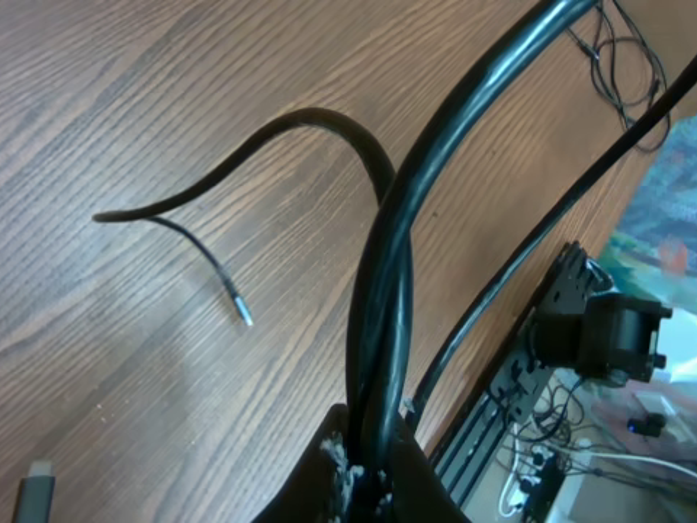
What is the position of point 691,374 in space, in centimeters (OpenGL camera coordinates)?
(29.7, -9.7, -39.0)

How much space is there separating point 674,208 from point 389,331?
3.712 ft

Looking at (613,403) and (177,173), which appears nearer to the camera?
(177,173)

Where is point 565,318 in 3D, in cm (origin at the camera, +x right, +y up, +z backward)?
(23.7, -6.3, -50.2)

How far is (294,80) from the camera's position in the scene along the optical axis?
48.6 cm

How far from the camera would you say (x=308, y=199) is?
1.569 ft

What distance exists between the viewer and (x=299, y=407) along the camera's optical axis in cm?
45.0

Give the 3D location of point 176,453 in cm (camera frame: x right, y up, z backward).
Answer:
(-14.4, -16.1, -40.0)

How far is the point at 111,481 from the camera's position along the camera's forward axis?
1.240 feet

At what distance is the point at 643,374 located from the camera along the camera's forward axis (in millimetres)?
408

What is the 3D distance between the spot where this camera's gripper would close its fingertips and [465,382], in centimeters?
47.2

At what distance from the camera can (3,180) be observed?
14.64 inches

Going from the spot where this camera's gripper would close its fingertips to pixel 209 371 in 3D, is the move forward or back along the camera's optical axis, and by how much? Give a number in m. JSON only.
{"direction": "forward", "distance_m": 0.324}

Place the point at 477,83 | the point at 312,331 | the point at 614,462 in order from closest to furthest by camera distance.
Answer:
1. the point at 477,83
2. the point at 312,331
3. the point at 614,462

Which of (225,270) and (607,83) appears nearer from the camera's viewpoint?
(225,270)

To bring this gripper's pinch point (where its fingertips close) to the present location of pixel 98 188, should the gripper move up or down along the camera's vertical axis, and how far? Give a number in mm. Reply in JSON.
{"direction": "up", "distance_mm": 94}

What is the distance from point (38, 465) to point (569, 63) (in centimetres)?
78.8

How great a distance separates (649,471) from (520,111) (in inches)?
46.03

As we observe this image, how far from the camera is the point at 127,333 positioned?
395 mm

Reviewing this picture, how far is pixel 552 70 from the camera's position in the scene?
66.5 centimetres

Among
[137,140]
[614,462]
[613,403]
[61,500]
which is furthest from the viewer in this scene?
[613,403]

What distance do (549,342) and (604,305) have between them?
84 millimetres

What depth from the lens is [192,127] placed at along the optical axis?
1.436ft

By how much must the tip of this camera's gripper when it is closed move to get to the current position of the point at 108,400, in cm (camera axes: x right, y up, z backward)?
(-19.5, -7.7, -28.9)

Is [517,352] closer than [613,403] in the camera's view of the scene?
Yes

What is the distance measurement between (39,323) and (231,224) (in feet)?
0.552

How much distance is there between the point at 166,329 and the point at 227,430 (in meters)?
0.104
